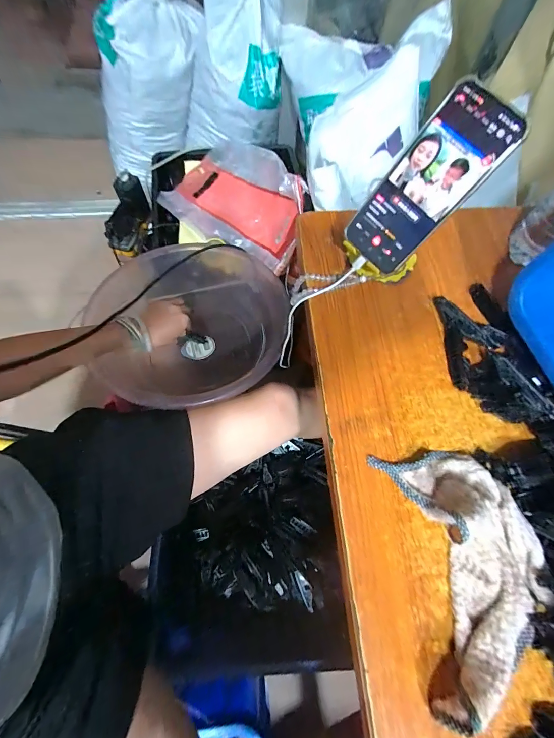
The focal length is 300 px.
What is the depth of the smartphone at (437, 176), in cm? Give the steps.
Opposite edges: (501, 99), (372, 265)
Real span parallel to the image plane ≈ 21.9 cm
Apparent span = √((501 − 372)² + (265 − 99)²) = 210 px
Distance from the camera = focal length × real span / apparent span = 300 × 21.9 / 210 = 31.3 cm
